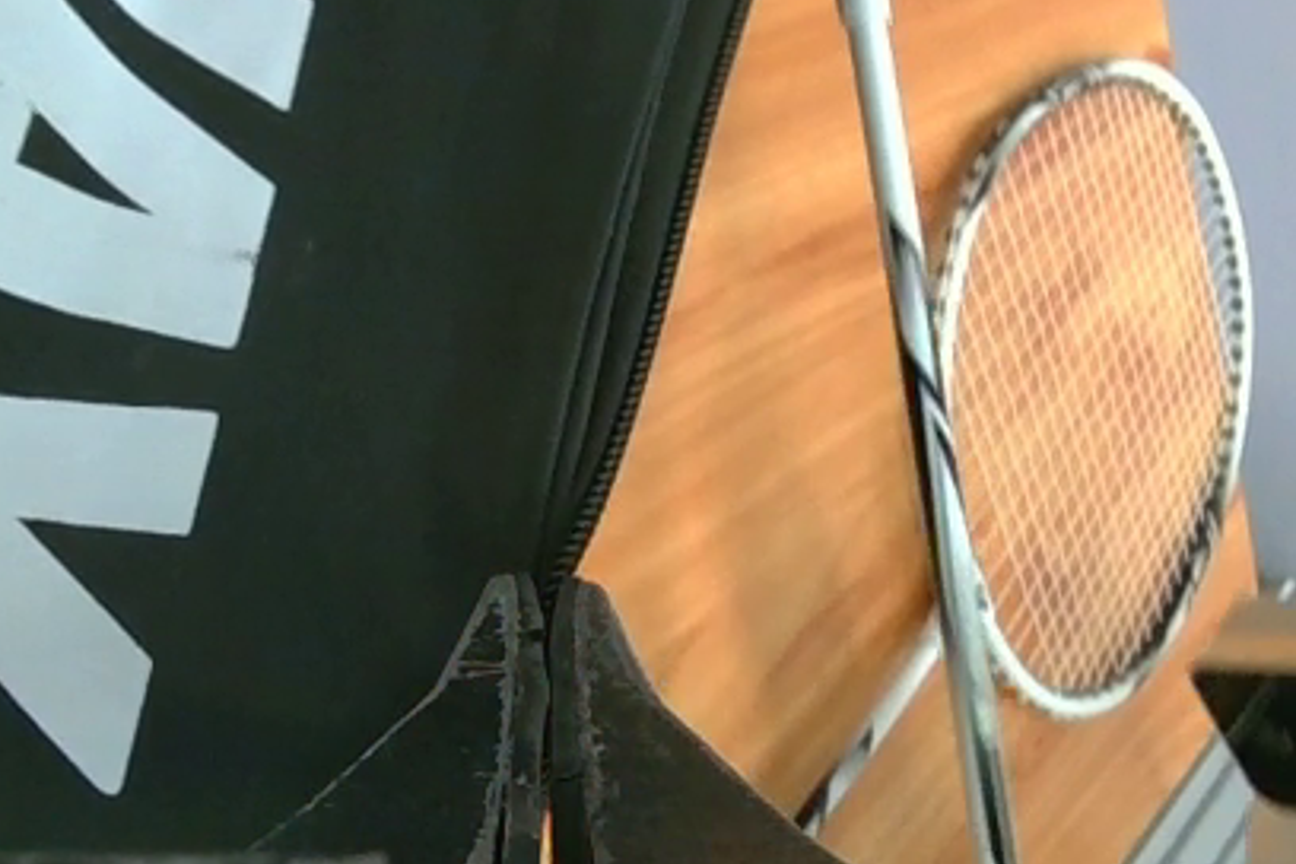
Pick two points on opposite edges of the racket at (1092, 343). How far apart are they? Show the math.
Real span: about 21.5 cm
Endpoints: (1092, 65), (1092, 713)
Apparent span = 713 - 65 = 648 px
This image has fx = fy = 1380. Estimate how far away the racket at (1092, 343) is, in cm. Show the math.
Distance from the camera = focal length * real span / apparent span = 1380 * 21.5 / 648 = 45.8 cm
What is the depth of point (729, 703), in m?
0.336
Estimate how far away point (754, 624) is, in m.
0.342
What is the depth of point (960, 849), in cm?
41.0
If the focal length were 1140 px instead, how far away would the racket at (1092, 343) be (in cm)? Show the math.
Distance from the camera = focal length * real span / apparent span = 1140 * 21.5 / 648 = 37.8 cm
